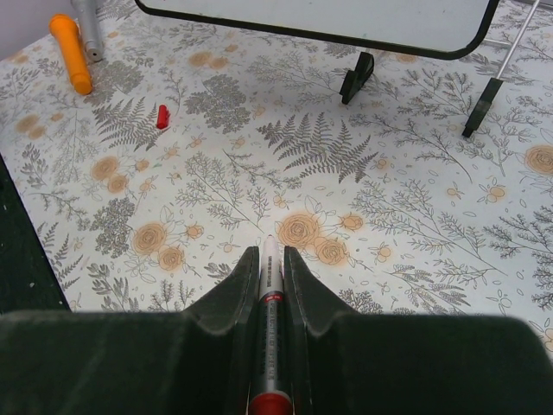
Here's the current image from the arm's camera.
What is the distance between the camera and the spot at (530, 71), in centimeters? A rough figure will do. roughly 41 cm
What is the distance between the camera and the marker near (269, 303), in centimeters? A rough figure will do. roughly 10 cm
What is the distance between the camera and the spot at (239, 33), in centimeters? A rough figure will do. roughly 57 cm
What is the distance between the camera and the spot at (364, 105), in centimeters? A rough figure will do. roughly 43 cm
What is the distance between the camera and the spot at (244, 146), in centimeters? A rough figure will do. roughly 43 cm
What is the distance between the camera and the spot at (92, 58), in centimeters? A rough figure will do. roughly 61 cm
